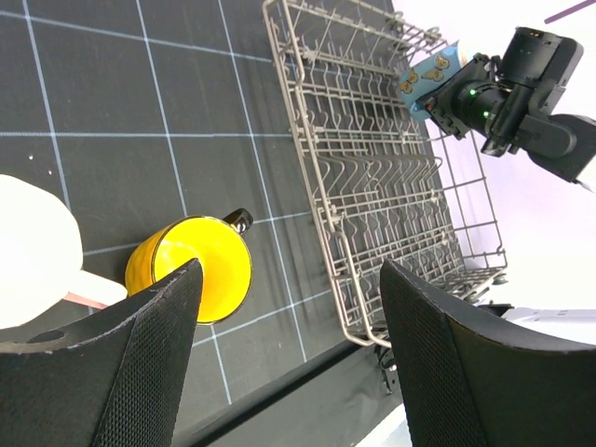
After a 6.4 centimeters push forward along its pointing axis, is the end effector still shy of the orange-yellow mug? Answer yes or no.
Yes
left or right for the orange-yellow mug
Left
